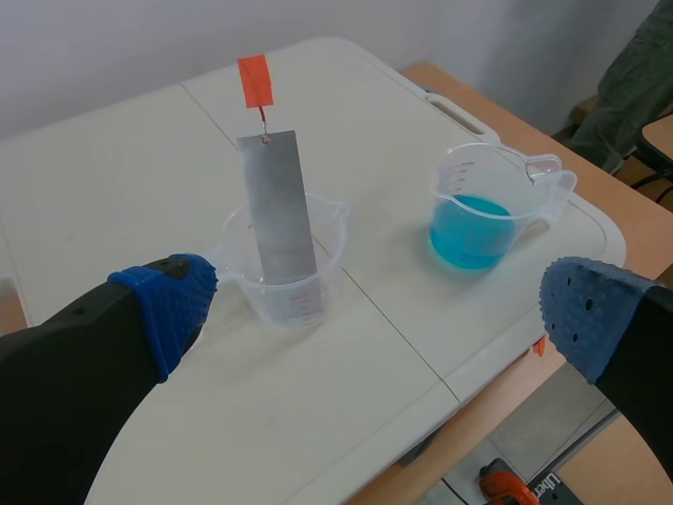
How far is pixel (x=614, y=256) away from pixel (x=448, y=257)?
A. 343 mm
B. 172 mm

B

How far is pixel (x=266, y=186) away from pixel (x=97, y=69)?
A. 302 mm
B. 814 mm
C. 496 mm

C

How far is pixel (x=310, y=271) away from pixel (x=541, y=105)?
A. 926 mm
B. 1661 mm

B

Seen from the camera, which is farther off, pixel (x=448, y=257) or pixel (x=97, y=69)?
A. pixel (x=97, y=69)
B. pixel (x=448, y=257)

A

I want to know how far pixel (x=310, y=271) is from the camera.
A. 349 mm
B. 649 mm

A

Which is the more faraway one, pixel (x=541, y=105) or pixel (x=511, y=351)?
A. pixel (x=541, y=105)
B. pixel (x=511, y=351)

A

Which of pixel (x=614, y=256) or pixel (x=266, y=186) is the shorter distance from the camera?
A. pixel (x=266, y=186)
B. pixel (x=614, y=256)

A

